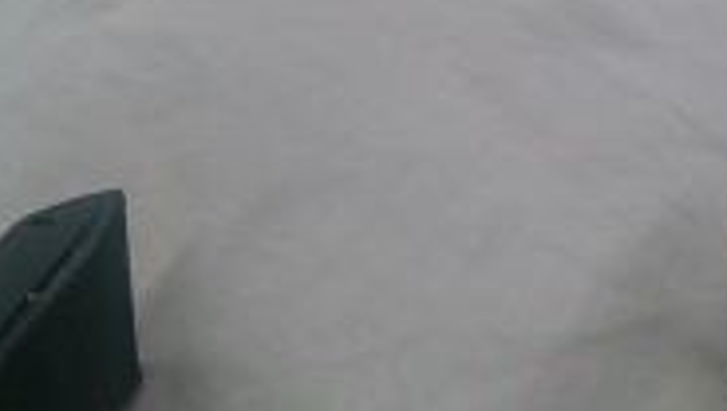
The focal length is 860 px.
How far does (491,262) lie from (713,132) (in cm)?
3.6

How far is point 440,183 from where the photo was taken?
11.3cm

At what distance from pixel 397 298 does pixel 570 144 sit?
0.03 m

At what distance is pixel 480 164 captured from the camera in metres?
0.11

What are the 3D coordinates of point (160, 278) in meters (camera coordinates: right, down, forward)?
(-0.025, 0.009, 0.107)

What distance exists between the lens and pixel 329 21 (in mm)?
126

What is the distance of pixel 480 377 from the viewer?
101 millimetres

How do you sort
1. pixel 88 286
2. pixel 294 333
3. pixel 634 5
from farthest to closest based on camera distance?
pixel 634 5 > pixel 294 333 > pixel 88 286

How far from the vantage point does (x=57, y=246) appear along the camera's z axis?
80 millimetres

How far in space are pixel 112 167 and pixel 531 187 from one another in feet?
0.18

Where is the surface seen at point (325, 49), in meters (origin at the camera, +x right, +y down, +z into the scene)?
(-0.005, -0.023, 0.124)

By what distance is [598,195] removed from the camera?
0.366 feet

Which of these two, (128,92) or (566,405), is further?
(128,92)

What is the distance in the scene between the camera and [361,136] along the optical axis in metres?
0.12

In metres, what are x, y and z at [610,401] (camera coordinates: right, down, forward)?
(0.028, 0.022, 0.099)

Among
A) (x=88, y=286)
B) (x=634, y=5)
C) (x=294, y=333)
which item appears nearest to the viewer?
(x=88, y=286)

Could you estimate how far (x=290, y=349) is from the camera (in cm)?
10.2

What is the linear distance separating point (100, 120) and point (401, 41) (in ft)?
0.14

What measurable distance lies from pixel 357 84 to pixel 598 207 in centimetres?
3.7

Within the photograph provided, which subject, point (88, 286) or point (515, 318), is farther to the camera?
point (515, 318)

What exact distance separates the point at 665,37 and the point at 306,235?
0.193 feet

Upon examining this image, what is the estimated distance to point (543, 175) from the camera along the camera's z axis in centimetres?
11.3

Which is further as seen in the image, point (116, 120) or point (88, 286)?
point (116, 120)
